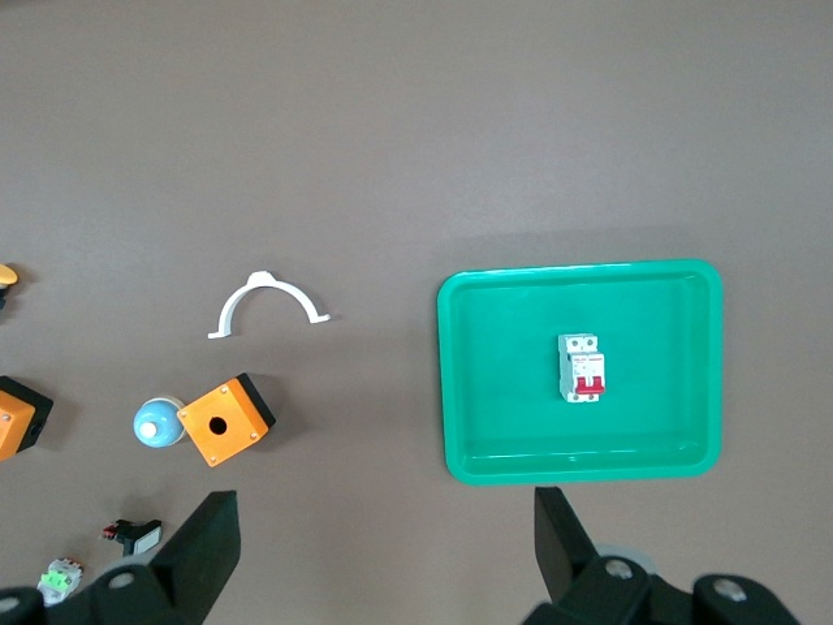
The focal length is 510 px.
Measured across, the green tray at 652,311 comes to 330 mm.
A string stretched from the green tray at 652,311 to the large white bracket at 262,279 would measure 478 mm.
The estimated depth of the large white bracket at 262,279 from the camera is 617 mm.
